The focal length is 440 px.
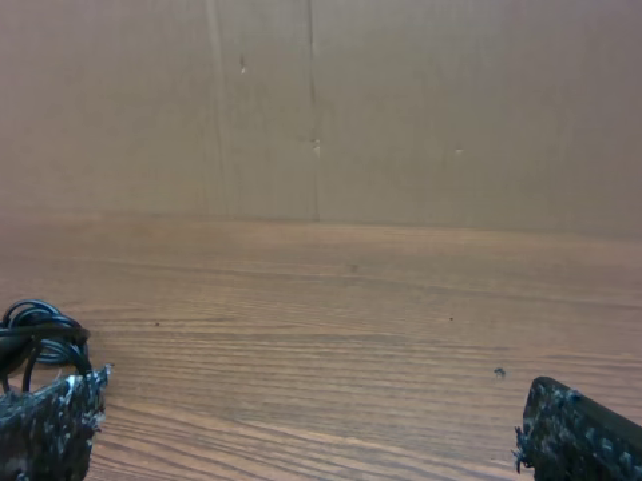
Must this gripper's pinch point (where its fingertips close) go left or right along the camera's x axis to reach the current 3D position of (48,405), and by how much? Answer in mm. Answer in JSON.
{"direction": "left", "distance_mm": 47}

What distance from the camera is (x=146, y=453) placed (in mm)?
303

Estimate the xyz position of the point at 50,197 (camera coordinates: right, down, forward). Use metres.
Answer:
(-0.488, -0.078, 0.771)

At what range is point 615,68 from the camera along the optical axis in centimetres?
49.4

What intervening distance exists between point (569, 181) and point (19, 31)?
0.83 meters

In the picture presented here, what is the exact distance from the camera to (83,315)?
18.14 inches

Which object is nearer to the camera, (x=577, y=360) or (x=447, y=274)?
(x=577, y=360)

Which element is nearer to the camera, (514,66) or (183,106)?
(514,66)

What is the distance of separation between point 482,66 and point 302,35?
22.9cm

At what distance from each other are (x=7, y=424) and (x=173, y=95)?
64.4cm

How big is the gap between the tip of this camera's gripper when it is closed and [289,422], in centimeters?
24.9

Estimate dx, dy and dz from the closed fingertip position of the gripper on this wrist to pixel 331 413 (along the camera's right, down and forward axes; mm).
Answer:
(9, 96, 232)

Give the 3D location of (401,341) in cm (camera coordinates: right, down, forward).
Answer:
(7.4, 9.2, 39.9)

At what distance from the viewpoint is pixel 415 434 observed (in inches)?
12.06

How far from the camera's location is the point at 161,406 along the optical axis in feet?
1.12

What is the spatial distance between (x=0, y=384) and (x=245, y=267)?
265mm

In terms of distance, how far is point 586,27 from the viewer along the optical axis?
48.6 centimetres

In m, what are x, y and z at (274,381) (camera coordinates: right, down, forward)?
(-0.038, 0.117, 0.361)

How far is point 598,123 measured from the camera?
0.52 m

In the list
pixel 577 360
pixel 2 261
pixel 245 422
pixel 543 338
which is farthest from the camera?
pixel 2 261

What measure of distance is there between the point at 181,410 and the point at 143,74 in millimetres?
507

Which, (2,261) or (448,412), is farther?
(2,261)

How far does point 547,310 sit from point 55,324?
45.6cm

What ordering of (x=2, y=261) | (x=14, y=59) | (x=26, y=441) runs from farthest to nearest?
(x=14, y=59) → (x=2, y=261) → (x=26, y=441)

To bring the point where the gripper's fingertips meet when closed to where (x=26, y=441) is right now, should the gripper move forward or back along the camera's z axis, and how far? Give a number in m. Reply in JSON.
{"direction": "back", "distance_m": 0.025}

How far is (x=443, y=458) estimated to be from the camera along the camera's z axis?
11.34 inches

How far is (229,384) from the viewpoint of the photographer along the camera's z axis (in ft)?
1.18
